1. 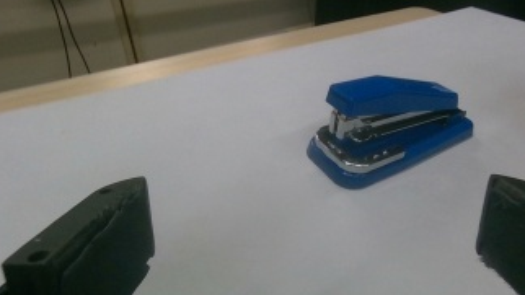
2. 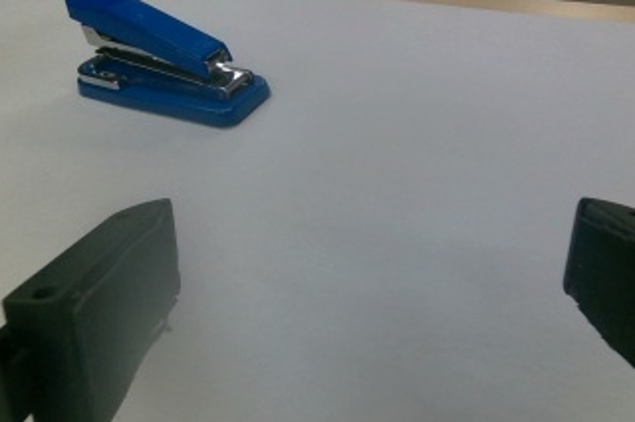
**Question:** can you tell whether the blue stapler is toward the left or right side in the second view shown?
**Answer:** left

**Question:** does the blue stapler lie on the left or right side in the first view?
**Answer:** right

